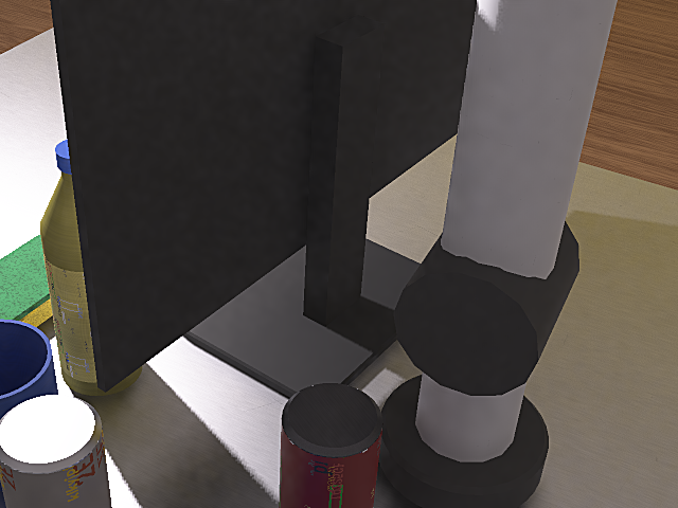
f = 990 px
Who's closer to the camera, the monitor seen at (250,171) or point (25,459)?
Point (25,459)
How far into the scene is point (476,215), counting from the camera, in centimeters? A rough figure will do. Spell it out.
Sixty-one centimetres
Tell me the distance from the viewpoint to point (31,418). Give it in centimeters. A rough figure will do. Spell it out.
Sixty-three centimetres
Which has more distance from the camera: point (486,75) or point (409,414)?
Point (409,414)
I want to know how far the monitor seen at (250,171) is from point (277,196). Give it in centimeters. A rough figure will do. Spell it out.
Five centimetres
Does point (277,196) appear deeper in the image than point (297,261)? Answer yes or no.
No
